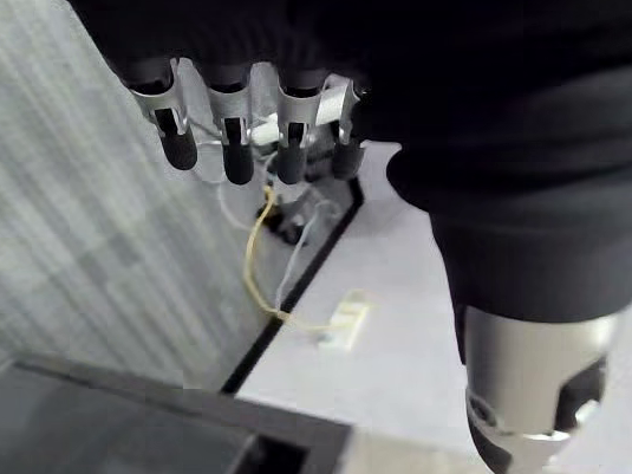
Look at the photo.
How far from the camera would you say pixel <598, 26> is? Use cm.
about 4.2 cm
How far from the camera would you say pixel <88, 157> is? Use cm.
about 61.4 cm
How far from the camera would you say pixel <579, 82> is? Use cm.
about 4.4 cm
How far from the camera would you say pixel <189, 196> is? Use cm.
about 77.2 cm
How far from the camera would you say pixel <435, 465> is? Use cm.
about 53.3 cm
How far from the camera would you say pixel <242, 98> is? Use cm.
about 14.9 cm
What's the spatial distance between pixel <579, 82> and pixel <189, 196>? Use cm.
about 79.4 cm
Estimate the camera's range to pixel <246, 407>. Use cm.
about 15.0 cm
